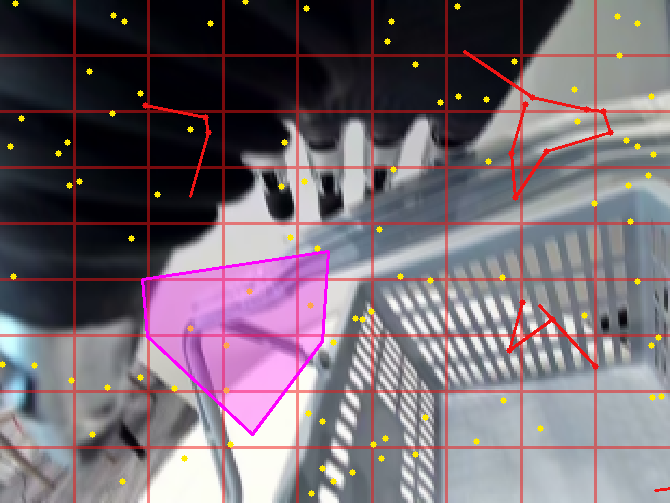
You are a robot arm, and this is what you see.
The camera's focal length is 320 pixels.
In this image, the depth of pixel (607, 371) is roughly two hundred ninety-nine millimetres.
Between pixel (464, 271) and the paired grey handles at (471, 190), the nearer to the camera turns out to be the paired grey handles at (471, 190).
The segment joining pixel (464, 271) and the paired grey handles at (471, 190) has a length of two hundred eleven millimetres.
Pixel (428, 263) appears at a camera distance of two hundred seventy-one millimetres.
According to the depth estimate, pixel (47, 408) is seventy-five millimetres from the camera.
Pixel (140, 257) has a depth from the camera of sixty-three millimetres.
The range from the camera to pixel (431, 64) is sixty millimetres.
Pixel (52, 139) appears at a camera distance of forty-eight millimetres.
